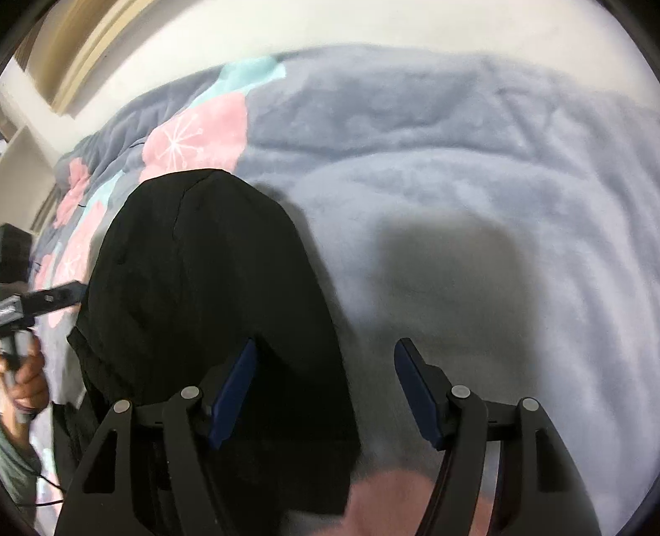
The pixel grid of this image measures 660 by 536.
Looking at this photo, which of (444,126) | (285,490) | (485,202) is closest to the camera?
(285,490)

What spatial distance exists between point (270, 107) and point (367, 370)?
235 millimetres

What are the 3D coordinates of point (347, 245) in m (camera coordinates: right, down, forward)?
(0.010, -0.013, 0.148)

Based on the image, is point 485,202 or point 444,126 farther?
point 444,126

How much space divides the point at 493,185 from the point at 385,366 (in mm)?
126

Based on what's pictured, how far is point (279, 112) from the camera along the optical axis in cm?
20.4

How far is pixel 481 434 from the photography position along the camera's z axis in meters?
0.051

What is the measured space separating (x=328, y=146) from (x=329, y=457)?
0.682ft

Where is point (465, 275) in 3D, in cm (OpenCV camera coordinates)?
(7.0, 0.4, 12.0)

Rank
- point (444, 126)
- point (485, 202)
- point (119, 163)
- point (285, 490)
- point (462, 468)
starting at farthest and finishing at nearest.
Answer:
point (119, 163)
point (444, 126)
point (485, 202)
point (285, 490)
point (462, 468)

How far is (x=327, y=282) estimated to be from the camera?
0.468 ft

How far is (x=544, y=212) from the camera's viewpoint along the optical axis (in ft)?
0.371

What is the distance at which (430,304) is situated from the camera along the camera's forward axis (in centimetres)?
12.1

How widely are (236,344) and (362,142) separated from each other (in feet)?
0.531

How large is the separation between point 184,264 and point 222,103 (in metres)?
0.208

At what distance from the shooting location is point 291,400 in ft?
0.362

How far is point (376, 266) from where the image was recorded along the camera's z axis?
0.137 metres

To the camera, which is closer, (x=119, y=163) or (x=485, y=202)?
(x=485, y=202)

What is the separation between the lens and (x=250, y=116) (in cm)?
21.5

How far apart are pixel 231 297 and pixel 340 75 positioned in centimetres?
20.3

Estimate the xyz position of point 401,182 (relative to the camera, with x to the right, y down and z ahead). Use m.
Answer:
(0.045, -0.054, 0.152)

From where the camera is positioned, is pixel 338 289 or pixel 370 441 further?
pixel 338 289

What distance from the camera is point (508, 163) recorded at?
0.132 meters
